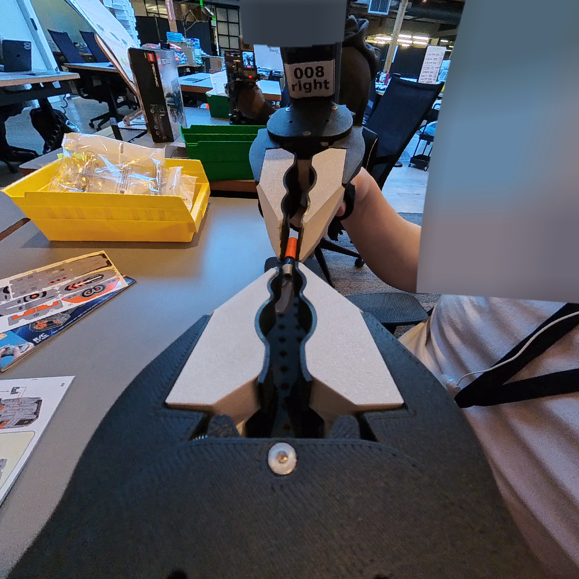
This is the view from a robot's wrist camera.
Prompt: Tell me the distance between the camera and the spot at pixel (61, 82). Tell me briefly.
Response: 2203 millimeters, roughly.

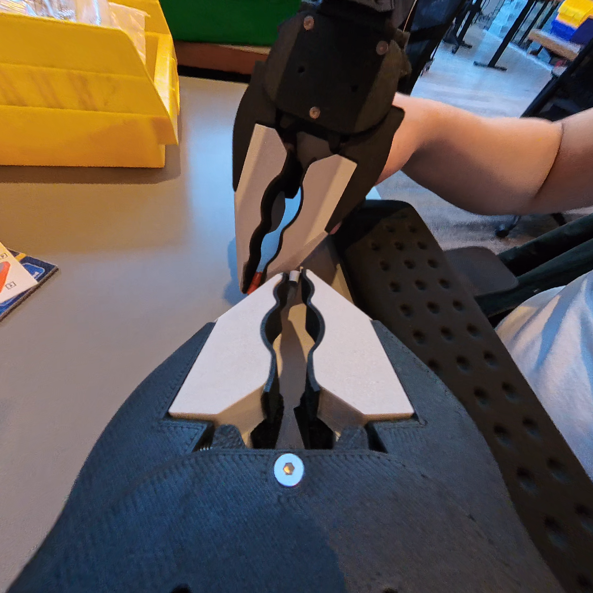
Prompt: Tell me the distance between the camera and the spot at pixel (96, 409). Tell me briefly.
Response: 138 millimeters, roughly.

